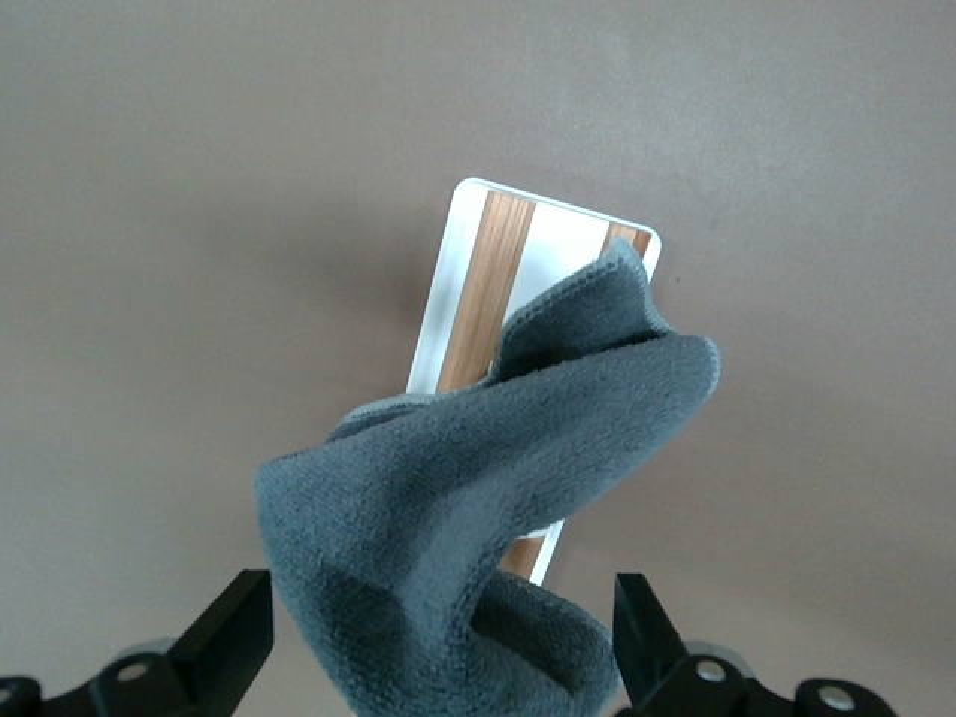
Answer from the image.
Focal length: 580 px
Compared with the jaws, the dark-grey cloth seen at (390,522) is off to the left.
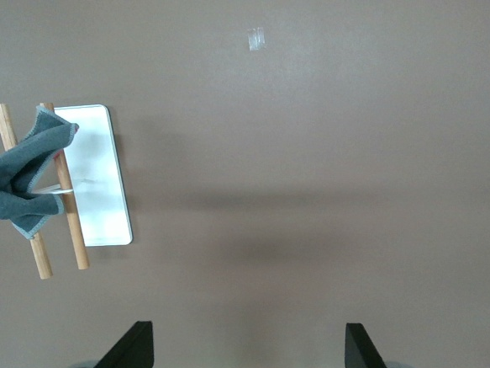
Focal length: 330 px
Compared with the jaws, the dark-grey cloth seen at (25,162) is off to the left.
